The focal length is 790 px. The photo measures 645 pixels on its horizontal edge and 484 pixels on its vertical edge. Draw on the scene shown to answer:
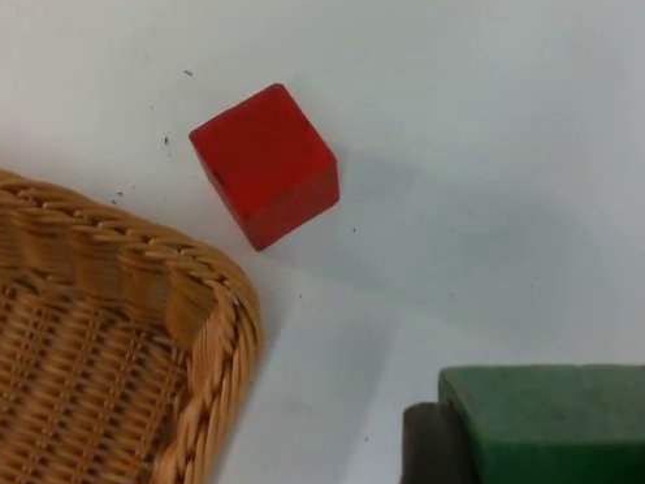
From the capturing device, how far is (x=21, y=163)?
1.327 feet

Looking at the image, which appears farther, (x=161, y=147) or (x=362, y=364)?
(x=161, y=147)

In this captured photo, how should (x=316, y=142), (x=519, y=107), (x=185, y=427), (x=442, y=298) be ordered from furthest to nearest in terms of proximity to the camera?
(x=519, y=107) → (x=442, y=298) → (x=316, y=142) → (x=185, y=427)

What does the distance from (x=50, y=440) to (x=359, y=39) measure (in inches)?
9.82

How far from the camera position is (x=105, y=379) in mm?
352

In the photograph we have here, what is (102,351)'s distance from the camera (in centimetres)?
35.6

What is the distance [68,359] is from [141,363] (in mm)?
32

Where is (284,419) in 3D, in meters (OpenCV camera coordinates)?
(-0.017, 0.080, 0.354)

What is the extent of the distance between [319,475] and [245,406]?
0.148 feet

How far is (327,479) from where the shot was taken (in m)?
0.345

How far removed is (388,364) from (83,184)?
0.579ft

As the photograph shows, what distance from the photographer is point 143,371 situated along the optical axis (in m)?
0.353

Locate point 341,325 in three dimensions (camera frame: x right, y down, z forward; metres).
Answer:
(0.009, 0.039, 0.368)

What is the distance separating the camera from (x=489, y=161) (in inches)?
15.50

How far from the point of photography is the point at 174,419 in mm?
344

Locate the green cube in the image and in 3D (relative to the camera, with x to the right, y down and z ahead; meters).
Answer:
(596,441), at (0.031, 0.023, 0.092)

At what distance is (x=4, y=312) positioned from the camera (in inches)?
14.39

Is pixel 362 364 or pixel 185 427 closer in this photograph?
pixel 185 427
